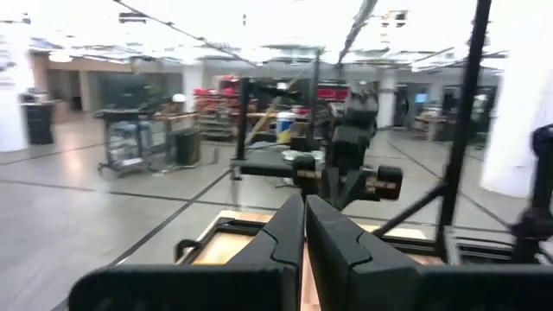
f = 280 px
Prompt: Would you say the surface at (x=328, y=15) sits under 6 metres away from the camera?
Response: yes

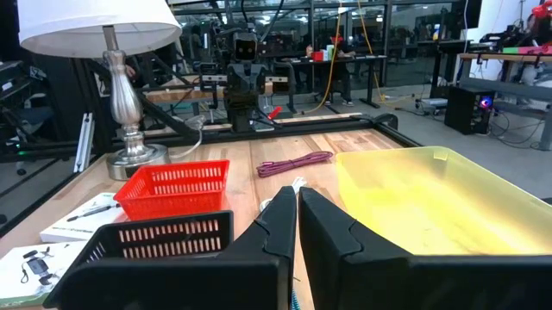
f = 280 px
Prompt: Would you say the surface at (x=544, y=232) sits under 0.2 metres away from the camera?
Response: no

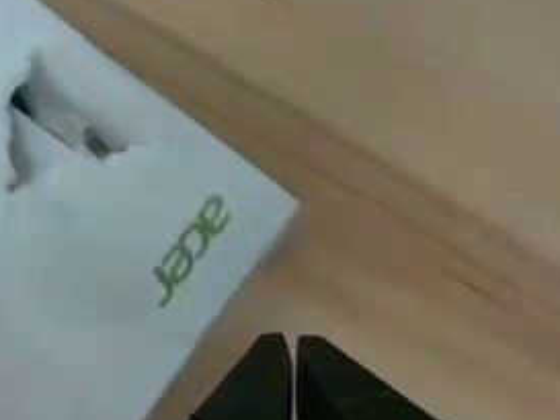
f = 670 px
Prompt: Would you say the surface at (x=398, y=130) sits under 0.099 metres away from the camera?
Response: no

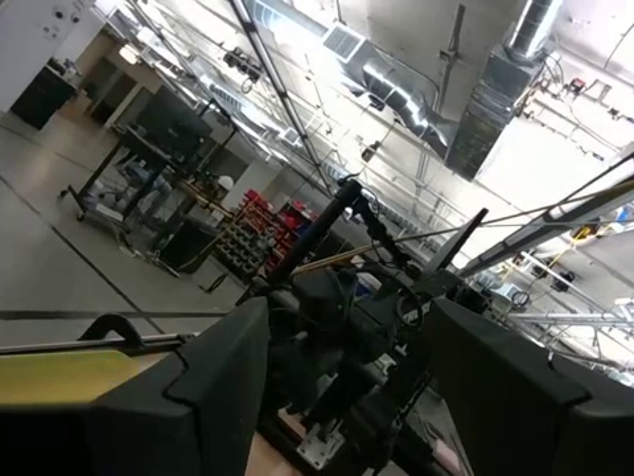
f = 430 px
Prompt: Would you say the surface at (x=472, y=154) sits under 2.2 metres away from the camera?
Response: no

